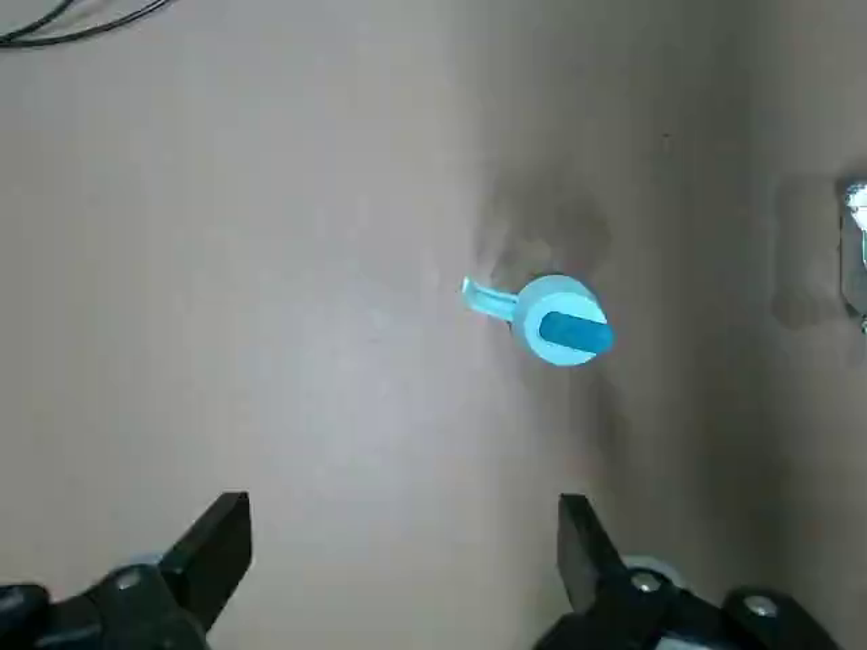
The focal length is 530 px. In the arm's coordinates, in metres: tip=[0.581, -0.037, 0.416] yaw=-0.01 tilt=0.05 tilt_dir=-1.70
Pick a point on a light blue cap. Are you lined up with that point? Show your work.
Light blue cap: at (564, 321)
Spot straight below the gripper: (437, 309)
Offset right in the picture ≈ 0.094 m
Offset up in the picture ≈ 0.018 m (measured in the arm's xy plane; from this camera angle, the point appears below the landing spot)
Picture right, in the arm's axes = (cos(yaw), sin(yaw)) = (cos(-0.01), sin(-0.01)) = (1.000, -0.010)
Picture up, in the arm's axes = (-sin(yaw), cos(yaw)) = (0.010, 1.000)
Move = offset right · picture right + offset up · picture up = 0.094 · (1.000, -0.010) + 0.018 · (0.010, 1.000) = (0.094, 0.017) m
Goal = tip + move = (0.581, -0.037) + (0.094, 0.017) = (0.675, -0.020) m
Distance to move = √(0.094² + 0.017²) = 0.096 m
Lined up (within 0.02 m)? 0.096 ≥ 0.02, so no
